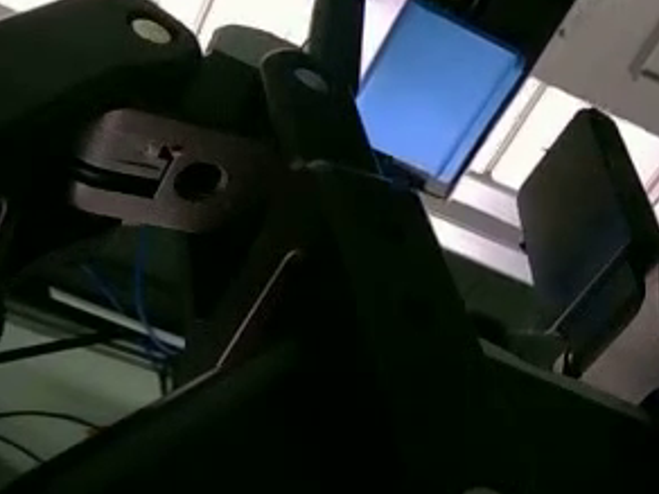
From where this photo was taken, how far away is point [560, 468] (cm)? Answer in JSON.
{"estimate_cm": 8.2}

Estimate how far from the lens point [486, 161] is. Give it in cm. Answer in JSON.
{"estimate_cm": 32.8}

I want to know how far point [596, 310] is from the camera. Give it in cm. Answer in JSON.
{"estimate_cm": 12.3}

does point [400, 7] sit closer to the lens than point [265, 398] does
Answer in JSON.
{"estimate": false}

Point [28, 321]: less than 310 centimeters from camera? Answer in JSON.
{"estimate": true}

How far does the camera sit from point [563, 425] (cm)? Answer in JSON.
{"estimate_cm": 8.6}

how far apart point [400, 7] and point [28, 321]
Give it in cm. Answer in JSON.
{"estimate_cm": 117.0}

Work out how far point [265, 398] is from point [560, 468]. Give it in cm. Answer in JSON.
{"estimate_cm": 2.8}

